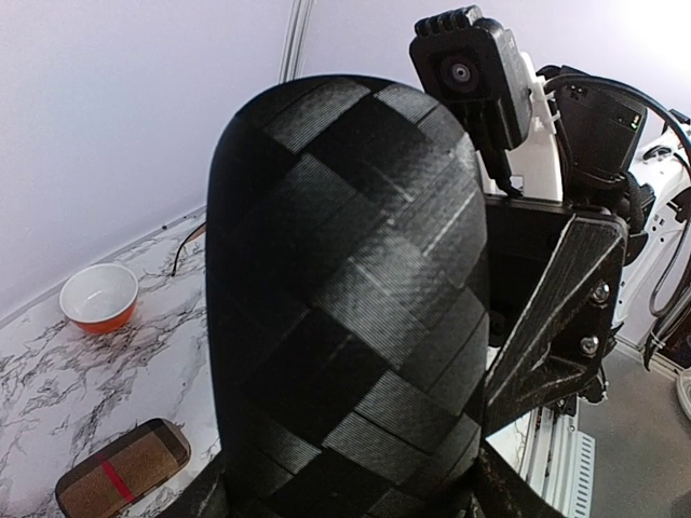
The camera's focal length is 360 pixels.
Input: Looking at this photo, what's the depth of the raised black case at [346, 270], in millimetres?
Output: ~62 millimetres
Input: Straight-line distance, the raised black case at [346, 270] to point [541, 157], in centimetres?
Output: ~12.4 centimetres
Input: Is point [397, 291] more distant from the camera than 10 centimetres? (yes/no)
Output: no
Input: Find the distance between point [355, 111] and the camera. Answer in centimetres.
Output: ~6.5 centimetres
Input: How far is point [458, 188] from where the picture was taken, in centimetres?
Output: ~6.8 centimetres
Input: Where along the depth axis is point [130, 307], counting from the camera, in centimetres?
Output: ~41.2 centimetres
